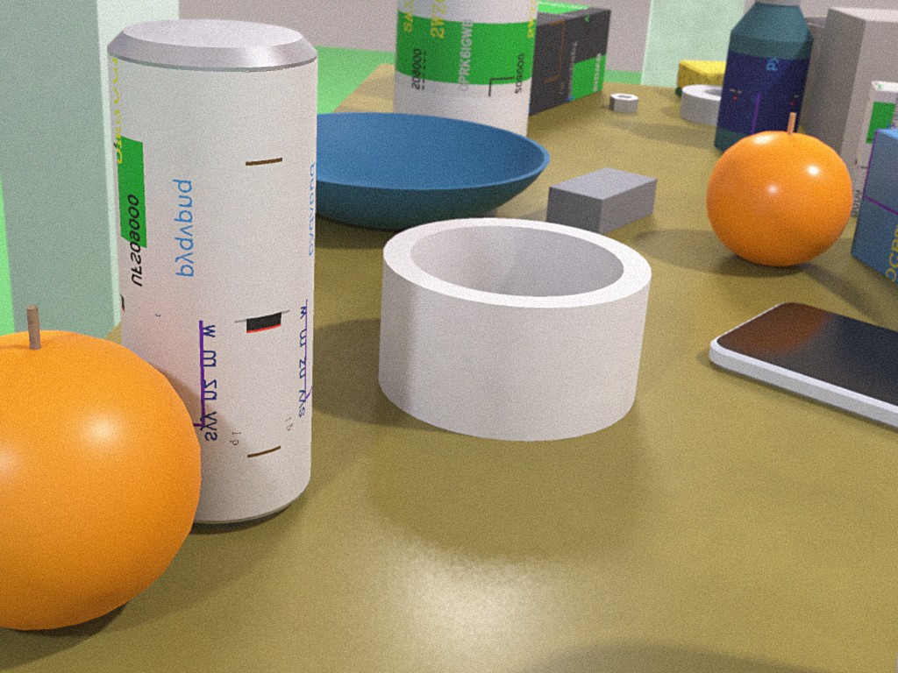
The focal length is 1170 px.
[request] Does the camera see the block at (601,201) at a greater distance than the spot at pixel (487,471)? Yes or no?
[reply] yes
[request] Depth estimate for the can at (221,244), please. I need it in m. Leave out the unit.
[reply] 0.296
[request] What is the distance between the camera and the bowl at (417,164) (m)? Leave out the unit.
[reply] 0.678
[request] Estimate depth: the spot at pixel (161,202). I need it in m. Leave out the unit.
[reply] 0.292
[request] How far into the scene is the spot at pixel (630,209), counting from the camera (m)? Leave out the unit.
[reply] 0.627
